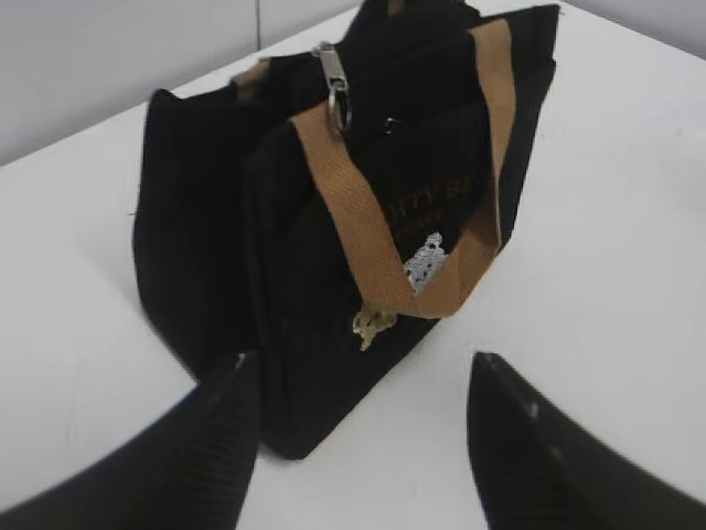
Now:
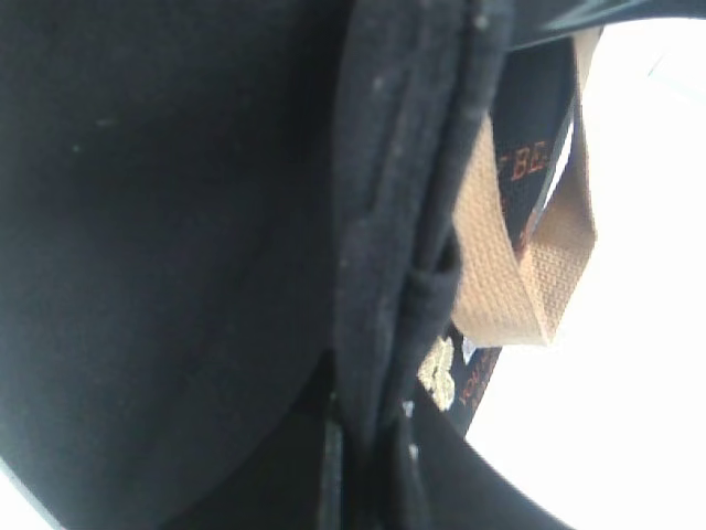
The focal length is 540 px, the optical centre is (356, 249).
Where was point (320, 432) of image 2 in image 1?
on the gripper
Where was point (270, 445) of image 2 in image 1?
on the gripper
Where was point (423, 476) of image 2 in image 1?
on the gripper
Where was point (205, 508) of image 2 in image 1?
on the gripper
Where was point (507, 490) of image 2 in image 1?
on the gripper
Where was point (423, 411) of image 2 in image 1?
on the gripper
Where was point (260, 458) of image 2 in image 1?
on the gripper
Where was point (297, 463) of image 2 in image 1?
on the gripper
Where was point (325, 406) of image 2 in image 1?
on the gripper
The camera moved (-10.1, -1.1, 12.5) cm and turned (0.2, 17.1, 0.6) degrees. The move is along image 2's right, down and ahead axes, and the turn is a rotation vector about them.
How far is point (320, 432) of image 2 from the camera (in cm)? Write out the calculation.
Match in image 1: it moves with the camera, so can't triangulate
Estimated depth ~ 8.4 cm
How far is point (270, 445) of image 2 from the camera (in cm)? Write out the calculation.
Match in image 1: it moves with the camera, so can't triangulate
Estimated depth ~ 8.2 cm
